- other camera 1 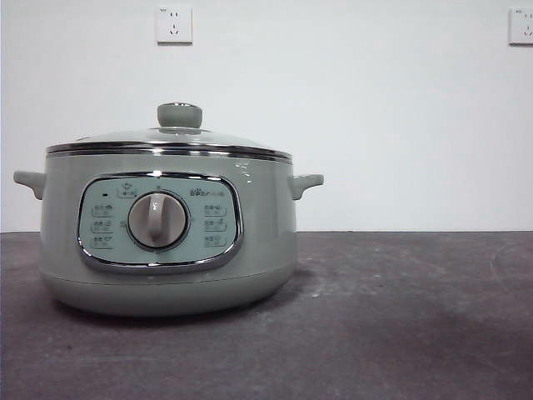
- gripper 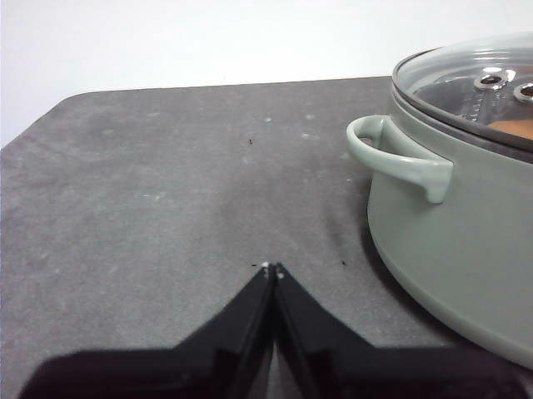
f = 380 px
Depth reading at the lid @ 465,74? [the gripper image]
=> 30.9 centimeters
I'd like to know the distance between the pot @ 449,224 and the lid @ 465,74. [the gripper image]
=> 16.9 centimeters
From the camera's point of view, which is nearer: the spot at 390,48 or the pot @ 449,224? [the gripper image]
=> The pot @ 449,224
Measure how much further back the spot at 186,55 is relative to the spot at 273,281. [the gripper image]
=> 59.6 centimeters
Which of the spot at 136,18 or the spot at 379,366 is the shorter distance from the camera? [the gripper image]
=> The spot at 379,366
